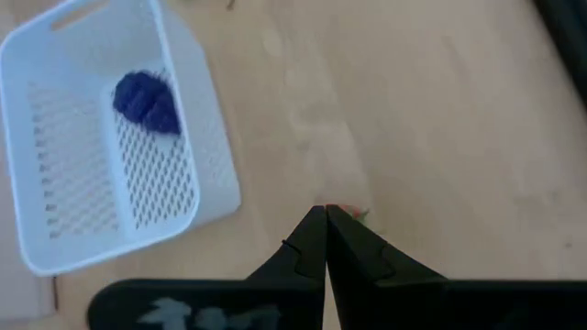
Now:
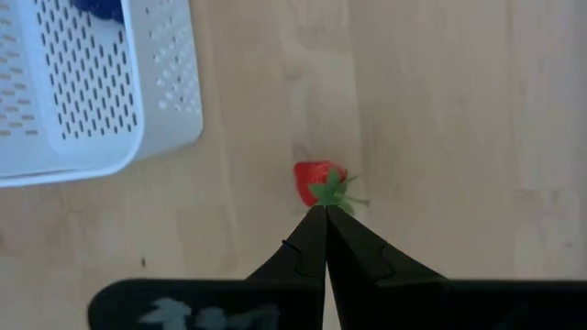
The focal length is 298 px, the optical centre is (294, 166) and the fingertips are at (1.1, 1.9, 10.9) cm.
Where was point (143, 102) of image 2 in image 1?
[198, 178]
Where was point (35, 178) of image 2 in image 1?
[114, 250]
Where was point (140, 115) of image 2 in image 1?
[196, 187]
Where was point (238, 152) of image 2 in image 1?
[271, 215]
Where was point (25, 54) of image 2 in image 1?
[110, 170]
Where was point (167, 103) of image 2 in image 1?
[214, 180]
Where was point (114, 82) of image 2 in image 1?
[172, 176]
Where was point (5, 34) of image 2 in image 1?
[101, 158]
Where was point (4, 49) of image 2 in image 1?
[99, 170]
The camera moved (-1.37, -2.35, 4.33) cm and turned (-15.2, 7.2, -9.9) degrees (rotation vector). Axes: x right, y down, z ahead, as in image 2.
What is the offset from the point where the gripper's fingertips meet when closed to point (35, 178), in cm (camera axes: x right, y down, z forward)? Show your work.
In image 1: (114, 250)
Lens distortion: small
With the camera's turn undone = (114, 250) rotated by (15.2, -7.2, 9.9) degrees = (58, 136)
Shift in y = 136 - 178 = -42 px
Pixels from centre = 136 - 166 = -30 px
Depth = (focal length · move down - pixels from centre · move ahead) / shift = (298 · (-2.35) - (-30) · 4.33) / (-42) = (-700.3 - (-129.9)) / (-42) = -570.4 / (-42) = 13.6 cm
Right of the camera ≈ -12.0 cm
Down from the camera ≈ 0.6 cm
From the fingertips = (right, down, depth) - fingertips = (-12.0, 0.6, 13.6) - (1.1, 1.9, 10.9) = (-13.1, -1.3, 2.7) cm
Is that point where the fingertips would close? no
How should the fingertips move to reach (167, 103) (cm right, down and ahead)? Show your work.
In image 1: (214, 180)
Lens distortion: small
With the camera's turn undone = (214, 180) rotated by (15.2, -7.2, 9.9) degrees = (175, 80)
Shift in y = 80 - 103 = -23 px
Pixels from centre = 80 - 166 = -86 px
Depth = (focal length · move down - pixels from centre · move ahead) / shift = (298 · (-2.35) - (-86) · 4.33) / (-23) = (-700.3 - (-372.38)) / (-23) = -327.92 / (-23) = 14.3 cm
Right of the camera = (x - centre x) · depth / focal length = (167 - 294) · 14.3 / 298 = -6.1 cm
Down from the camera = (y - centre y) · depth / focal length = (103 - 166) · 14.3 / 298 = -3.0 cm
From the fingertips = (right, down, depth) - fingertips = (-6.1, -3.0, 14.3) - (1.1, 1.9, 10.9) = (-7.2, -4.9, 3.4) cm
Is that point where the fingertips would close? no
